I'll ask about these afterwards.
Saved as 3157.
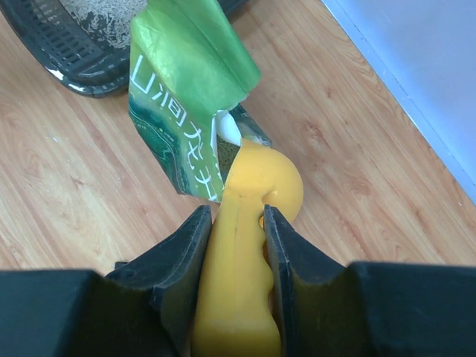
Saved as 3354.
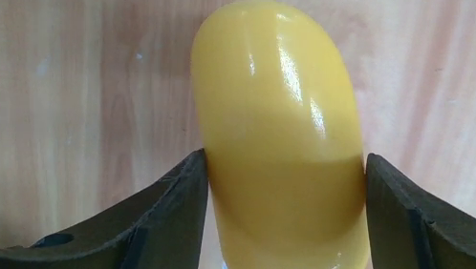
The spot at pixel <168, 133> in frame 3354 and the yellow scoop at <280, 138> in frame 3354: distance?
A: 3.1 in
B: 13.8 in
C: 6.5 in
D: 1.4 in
A
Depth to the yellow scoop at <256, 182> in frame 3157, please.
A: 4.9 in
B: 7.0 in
B
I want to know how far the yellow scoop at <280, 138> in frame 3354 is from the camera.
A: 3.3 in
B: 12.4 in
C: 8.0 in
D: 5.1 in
D
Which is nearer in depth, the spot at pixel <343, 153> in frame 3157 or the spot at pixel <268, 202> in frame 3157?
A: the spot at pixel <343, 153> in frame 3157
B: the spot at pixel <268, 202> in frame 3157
B
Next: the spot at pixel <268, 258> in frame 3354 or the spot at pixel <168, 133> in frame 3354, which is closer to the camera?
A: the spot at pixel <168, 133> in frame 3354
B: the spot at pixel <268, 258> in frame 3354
B
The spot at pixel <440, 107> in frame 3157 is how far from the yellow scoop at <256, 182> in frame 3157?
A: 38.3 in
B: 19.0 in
B
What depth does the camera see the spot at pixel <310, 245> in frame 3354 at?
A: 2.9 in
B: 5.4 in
B
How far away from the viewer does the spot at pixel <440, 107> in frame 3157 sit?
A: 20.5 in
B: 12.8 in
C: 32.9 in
A
